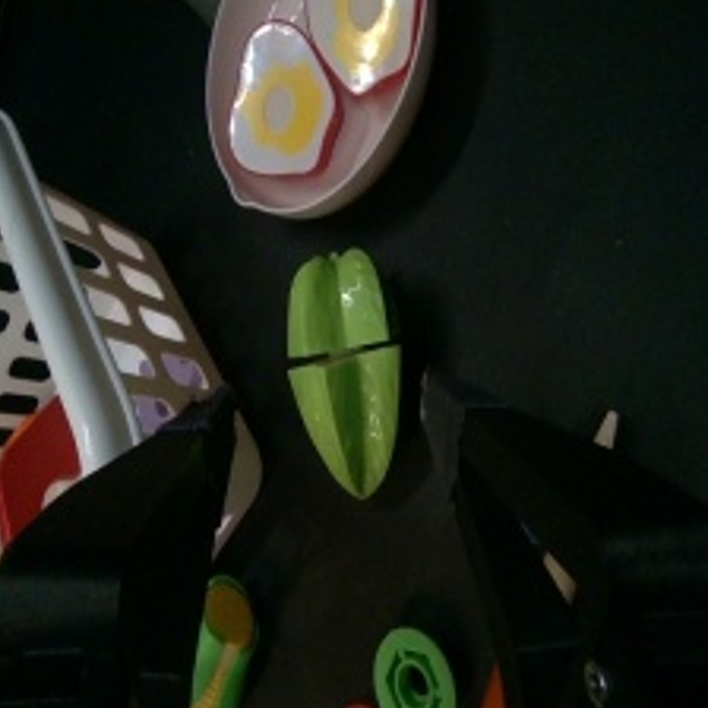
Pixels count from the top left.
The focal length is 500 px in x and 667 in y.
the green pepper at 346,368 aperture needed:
1.8 inches
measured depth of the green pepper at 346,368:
7.9 inches
